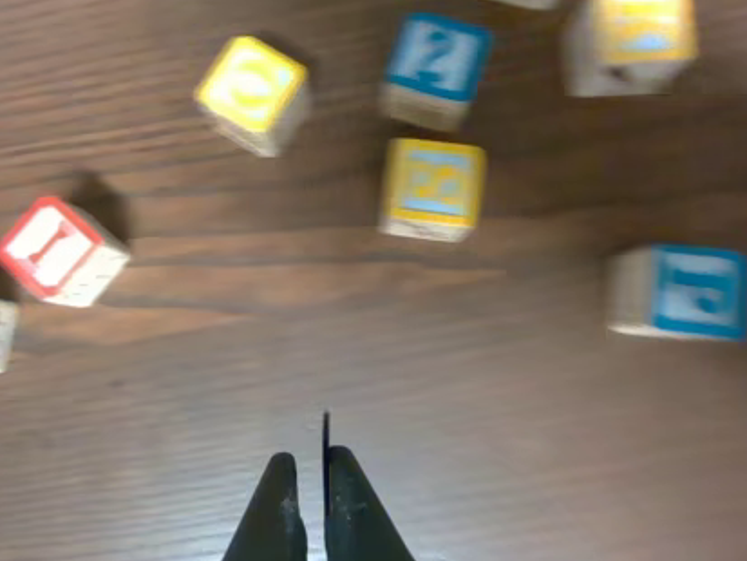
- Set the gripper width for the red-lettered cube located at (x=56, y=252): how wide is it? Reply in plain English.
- Somewhere near 42 mm.
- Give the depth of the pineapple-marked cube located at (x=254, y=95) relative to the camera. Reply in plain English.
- 217 mm.
